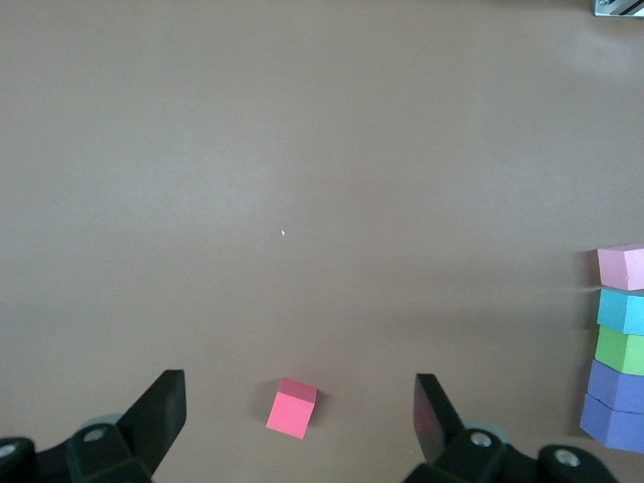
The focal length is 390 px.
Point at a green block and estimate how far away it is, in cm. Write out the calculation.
Location: (620, 351)
Endpoints: (617, 369), (626, 334)
Span in pixels = √((626 − 617)² + (369 − 334)²) = 36 px
Real span ≈ 5.6 cm
Distance from the camera = focal length × real span ÷ span in pixels = 390 × 5.6 ÷ 36 = 60.7 cm
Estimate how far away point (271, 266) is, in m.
0.642
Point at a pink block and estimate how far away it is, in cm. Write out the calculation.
Location: (292, 412)
Endpoints: (284, 432), (300, 383)
Span in pixels = √((300 − 284)² + (432 − 383)²) = 52 px
Real span ≈ 7.6 cm
Distance from the camera = focal length × real span ÷ span in pixels = 390 × 7.6 ÷ 52 = 57.0 cm
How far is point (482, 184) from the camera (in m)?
0.629
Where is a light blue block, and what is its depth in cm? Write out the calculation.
Location: (620, 314)
Endpoints: (620, 290), (620, 332)
Span in pixels = 332 − 290 = 42 px
Real span ≈ 6.3 cm
Distance from the camera = focal length × real span ÷ span in pixels = 390 × 6.3 ÷ 42 = 58.5 cm
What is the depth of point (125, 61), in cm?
62.8
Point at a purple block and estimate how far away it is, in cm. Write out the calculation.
Location: (618, 430)
Endpoints: (606, 446), (619, 411)
Span in pixels = √((619 − 606)² + (446 − 411)²) = 37 px
Real span ≈ 5.7 cm
Distance from the camera = focal length × real span ÷ span in pixels = 390 × 5.7 ÷ 37 = 60.1 cm
